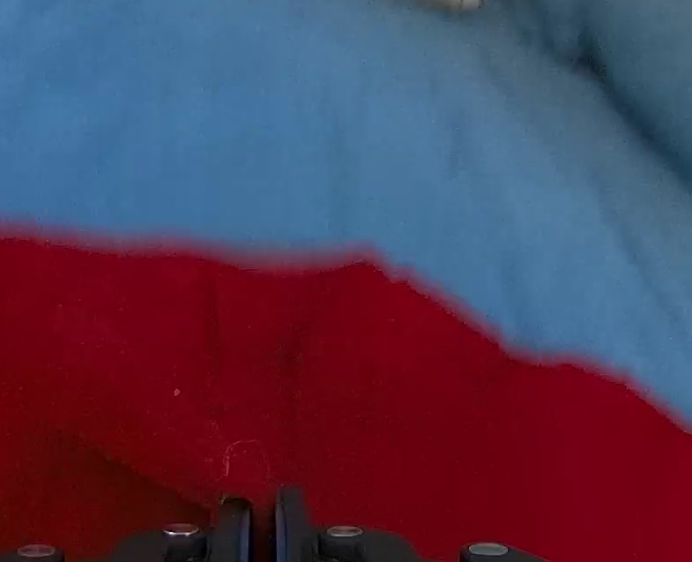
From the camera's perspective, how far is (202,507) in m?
0.186

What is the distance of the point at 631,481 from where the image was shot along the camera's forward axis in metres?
0.258

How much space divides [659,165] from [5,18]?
2.278 ft

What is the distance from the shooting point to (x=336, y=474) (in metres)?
0.214

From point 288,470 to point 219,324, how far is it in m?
0.069

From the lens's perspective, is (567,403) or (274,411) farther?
(567,403)

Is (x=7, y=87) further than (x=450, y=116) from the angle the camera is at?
No

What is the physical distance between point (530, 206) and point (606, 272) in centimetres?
7.6

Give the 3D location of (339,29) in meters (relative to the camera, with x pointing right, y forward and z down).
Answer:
(-0.001, 0.665, -0.269)

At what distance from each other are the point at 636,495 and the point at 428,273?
15.7 cm

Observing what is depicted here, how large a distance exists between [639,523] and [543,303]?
0.156 metres

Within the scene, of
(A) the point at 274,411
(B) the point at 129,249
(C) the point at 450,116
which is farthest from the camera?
(C) the point at 450,116

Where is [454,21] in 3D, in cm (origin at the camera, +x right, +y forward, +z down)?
(16.5, 89.7, -37.9)

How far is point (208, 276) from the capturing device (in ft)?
0.885

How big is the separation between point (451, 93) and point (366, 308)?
0.394 metres

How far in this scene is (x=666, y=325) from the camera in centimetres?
41.0

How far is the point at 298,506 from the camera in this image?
121 millimetres

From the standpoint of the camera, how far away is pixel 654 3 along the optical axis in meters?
0.821

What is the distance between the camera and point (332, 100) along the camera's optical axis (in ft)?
1.632

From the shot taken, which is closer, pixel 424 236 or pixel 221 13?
pixel 424 236

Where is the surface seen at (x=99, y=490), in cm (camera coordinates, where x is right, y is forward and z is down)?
(-7.3, 17.7, 6.2)

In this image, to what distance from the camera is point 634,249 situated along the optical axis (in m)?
0.487

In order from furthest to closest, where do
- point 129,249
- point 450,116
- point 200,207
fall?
point 450,116
point 200,207
point 129,249
